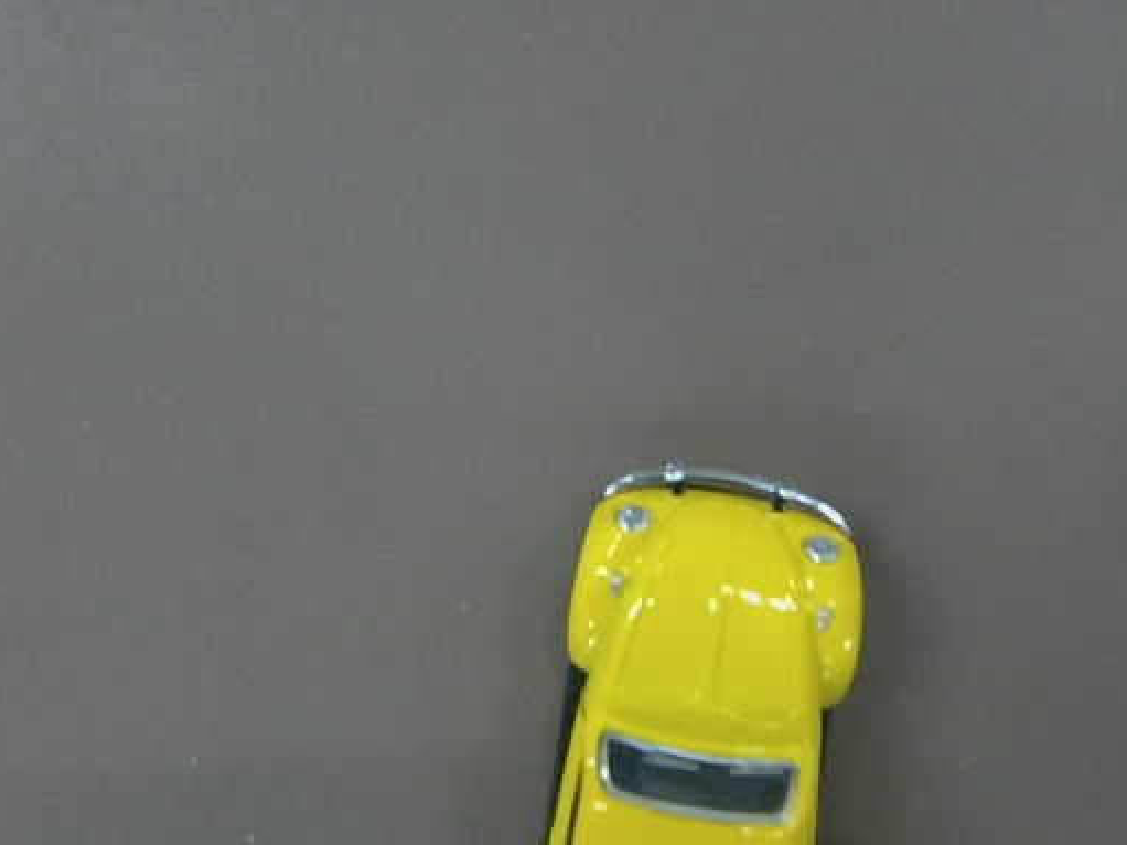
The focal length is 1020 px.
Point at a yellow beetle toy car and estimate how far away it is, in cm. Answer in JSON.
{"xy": [715, 596], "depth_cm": 15.9}
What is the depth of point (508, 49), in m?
0.19
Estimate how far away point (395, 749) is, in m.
0.19
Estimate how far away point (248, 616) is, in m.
0.19
